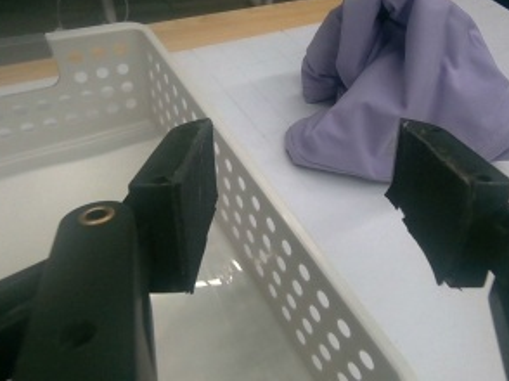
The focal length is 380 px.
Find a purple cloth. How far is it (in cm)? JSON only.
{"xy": [399, 63], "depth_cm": 28.7}
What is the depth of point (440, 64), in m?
0.280
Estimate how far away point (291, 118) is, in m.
0.357
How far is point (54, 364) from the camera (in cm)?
4.7
